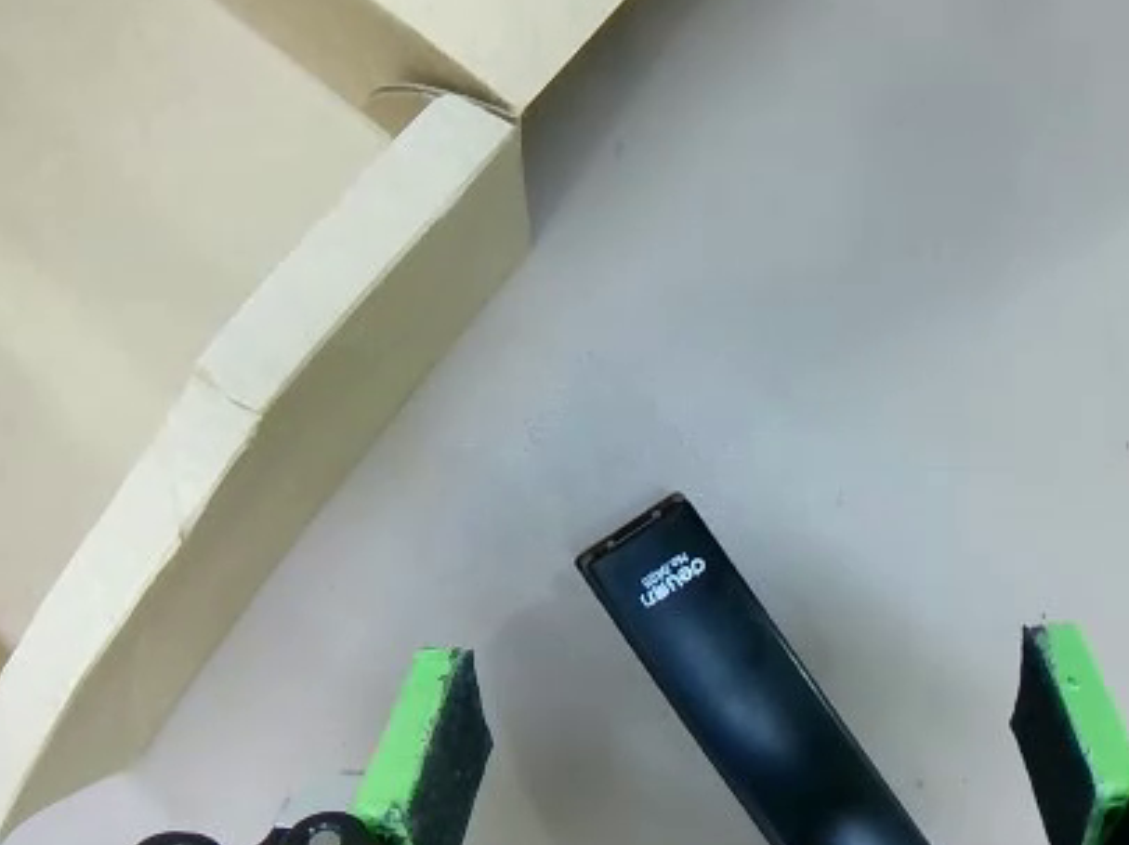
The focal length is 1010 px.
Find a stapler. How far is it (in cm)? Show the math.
Pixel: (759, 723)
Opposite edges: (715, 765), (822, 689)
Size in pixels = √((822 - 715)² + (765 - 689)²) = 131 px
True size ≈ 2.9 cm
Distance = focal length × true size / size in pixels = 1010 × 2.9 / 131 = 22.4 cm
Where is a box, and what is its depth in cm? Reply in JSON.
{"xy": [177, 241], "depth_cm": 25.1}
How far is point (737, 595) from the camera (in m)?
0.218
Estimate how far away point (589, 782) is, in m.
0.245
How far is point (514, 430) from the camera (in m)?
0.256
